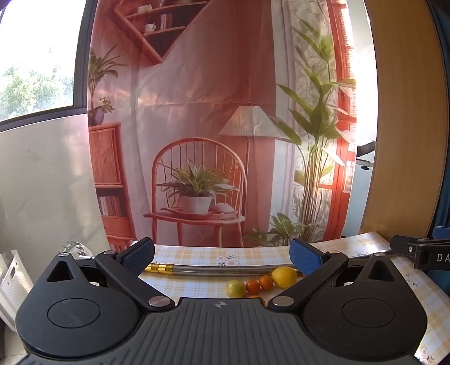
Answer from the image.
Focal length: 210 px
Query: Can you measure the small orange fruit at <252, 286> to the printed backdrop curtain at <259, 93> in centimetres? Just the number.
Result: 67.8
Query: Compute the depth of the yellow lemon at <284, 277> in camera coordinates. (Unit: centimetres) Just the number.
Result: 45.1
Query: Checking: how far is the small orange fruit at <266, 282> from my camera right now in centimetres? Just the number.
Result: 45.7
